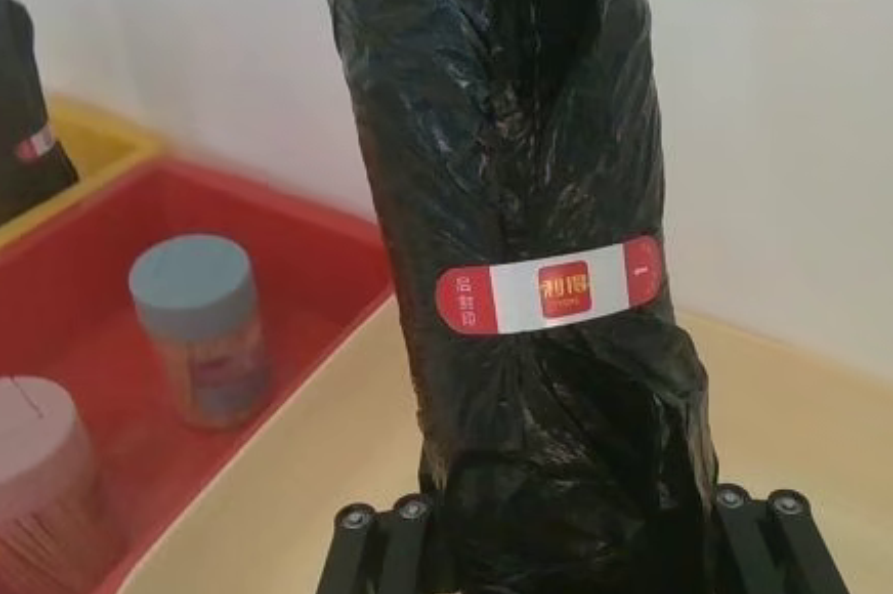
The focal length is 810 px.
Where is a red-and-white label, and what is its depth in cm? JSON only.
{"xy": [537, 293], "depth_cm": 11.2}
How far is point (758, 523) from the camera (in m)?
0.145
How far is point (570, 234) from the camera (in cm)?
11.2
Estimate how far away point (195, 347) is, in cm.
33.9
